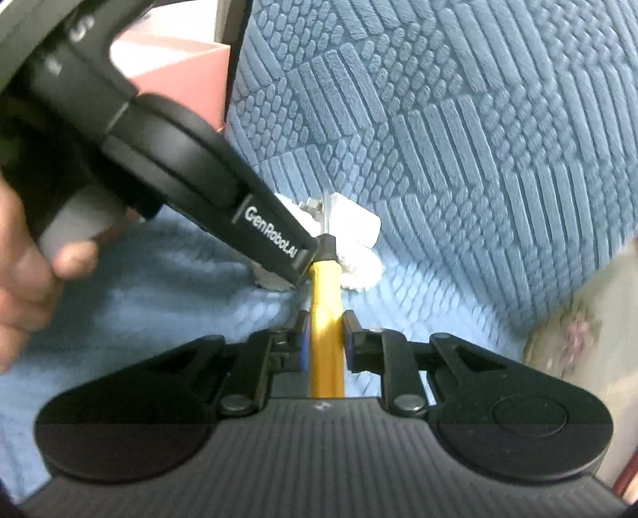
Looking at pixel (381,354) and pixel (282,457), the one further back is pixel (381,354).
Pixel (143,371) is at a depth of 6.1 cm.
Pixel (256,341) appears at a camera distance of 8.8 cm.
The camera's distance to pixel (193,305) comes out to 19.6 cm.
Depth-wise, of pixel (401,379) and pixel (432,97), the nearer is pixel (401,379).
Taking depth into account, pixel (143,371) and pixel (256,341) are 3.7 cm apart.
